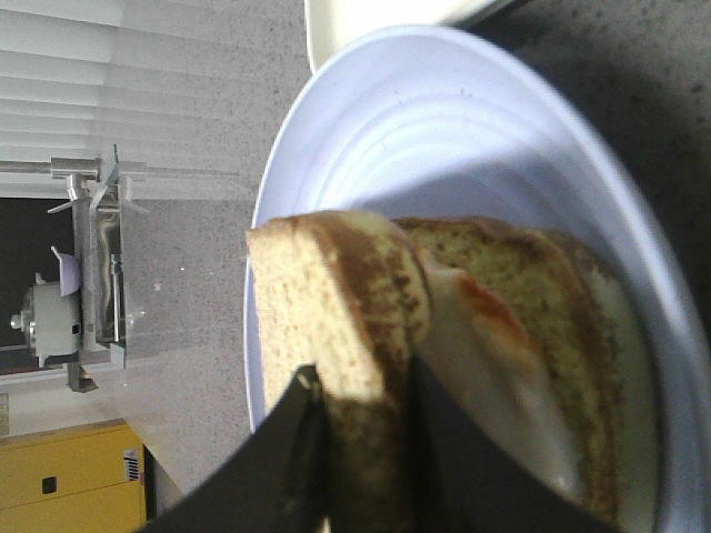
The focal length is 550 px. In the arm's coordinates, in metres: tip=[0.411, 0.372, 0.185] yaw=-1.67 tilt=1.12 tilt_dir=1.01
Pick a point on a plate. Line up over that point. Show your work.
Plate: at (420, 121)
Where the gripper would land: (555, 377)
Error right in the picture ≈ -0.040 m
Error up in the picture ≈ 0.077 m
Picture right, in the arm's axes = (cos(yaw), sin(yaw)) = (cos(-1.67), sin(-1.67)) = (-0.099, -0.995)
Picture up, in the arm's axes = (-sin(yaw), cos(yaw)) = (0.995, -0.099)
Move = error right × picture right + error up × picture up = -0.040 × (-0.099, -0.995) + 0.077 × (0.995, -0.099) = (0.081, 0.032) m
Target = tip + move = (0.411, 0.372) + (0.081, 0.032) = (0.492, 0.404) m
Distance to move = √(0.081² + 0.032²) = 0.087 m
Lined up before moving (within 0.02 m)? 0.087 ≥ 0.02, so no
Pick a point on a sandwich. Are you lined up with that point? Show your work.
Sandwich: at (361, 291)
Where the gripper would land: (555, 377)
Error right in the picture ≈ 0.022 m, ignoring height (the point only appears left of the landing spot because of the viewpoint)
Error up in the picture ≈ 0.024 m
Picture right, in the arm's axes = (cos(yaw), sin(yaw)) = (cos(-1.67), sin(-1.67)) = (-0.099, -0.995)
Picture up, in the arm's axes = (-sin(yaw), cos(yaw)) = (0.995, -0.099)
Move = error right × picture right + error up × picture up = 0.022 × (-0.099, -0.995) + 0.024 × (0.995, -0.099) = (0.022, -0.024) m
Target = tip + move = (0.411, 0.372) + (0.022, -0.024) = (0.433, 0.348) m
Distance to move = √(0.022² + (-0.024)²) = 0.033 m
Lined up (within 0.02 m)? 0.033 ≥ 0.02, so no
